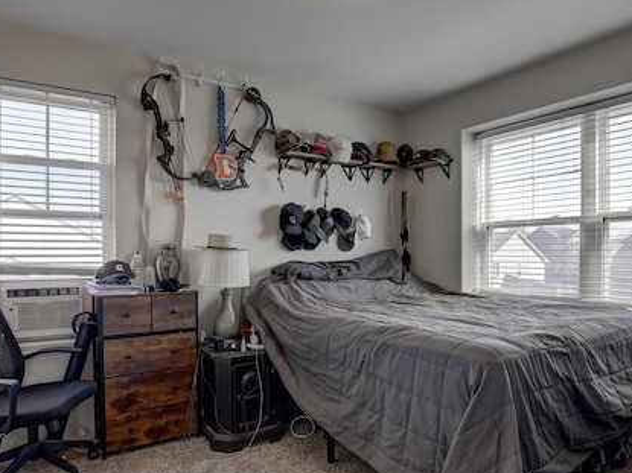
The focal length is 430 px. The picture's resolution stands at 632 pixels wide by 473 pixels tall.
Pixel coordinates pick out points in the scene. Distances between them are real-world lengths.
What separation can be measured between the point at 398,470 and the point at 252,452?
109 cm

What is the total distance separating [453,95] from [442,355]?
286cm

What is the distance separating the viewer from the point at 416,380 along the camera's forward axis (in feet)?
5.84

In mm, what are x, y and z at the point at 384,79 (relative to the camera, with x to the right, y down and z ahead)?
(557, -1254, 3547)

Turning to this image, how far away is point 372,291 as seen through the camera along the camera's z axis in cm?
359

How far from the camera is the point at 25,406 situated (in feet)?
6.94

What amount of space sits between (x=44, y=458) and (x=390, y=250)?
3.02 meters

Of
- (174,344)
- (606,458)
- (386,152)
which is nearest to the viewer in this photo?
(606,458)

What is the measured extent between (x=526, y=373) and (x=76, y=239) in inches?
106

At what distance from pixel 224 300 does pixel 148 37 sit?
5.85ft

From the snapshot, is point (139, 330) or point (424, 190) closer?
point (139, 330)

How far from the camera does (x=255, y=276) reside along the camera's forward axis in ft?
11.3

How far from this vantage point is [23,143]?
2744 millimetres

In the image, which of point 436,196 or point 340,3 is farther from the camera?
point 436,196

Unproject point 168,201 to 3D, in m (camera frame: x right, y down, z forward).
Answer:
(-1.05, -0.24, 3.13)

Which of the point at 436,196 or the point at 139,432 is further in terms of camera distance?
the point at 436,196

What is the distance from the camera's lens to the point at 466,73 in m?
3.41

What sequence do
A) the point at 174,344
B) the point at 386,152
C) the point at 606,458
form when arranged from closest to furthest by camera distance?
the point at 606,458 → the point at 174,344 → the point at 386,152

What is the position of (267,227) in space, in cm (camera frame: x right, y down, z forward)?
(-39, -7, 354)

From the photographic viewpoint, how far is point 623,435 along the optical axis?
2.35 meters

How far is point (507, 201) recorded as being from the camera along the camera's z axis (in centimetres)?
363

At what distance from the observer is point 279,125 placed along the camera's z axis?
142 inches

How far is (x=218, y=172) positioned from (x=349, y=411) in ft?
6.30
